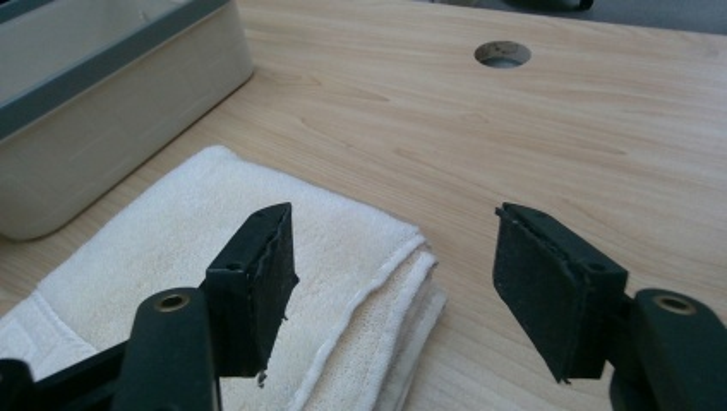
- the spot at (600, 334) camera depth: 2.7 in
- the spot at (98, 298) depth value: 6.3 in
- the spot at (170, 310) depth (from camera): 2.5 in
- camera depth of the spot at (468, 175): 9.7 in
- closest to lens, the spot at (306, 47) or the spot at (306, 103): the spot at (306, 103)
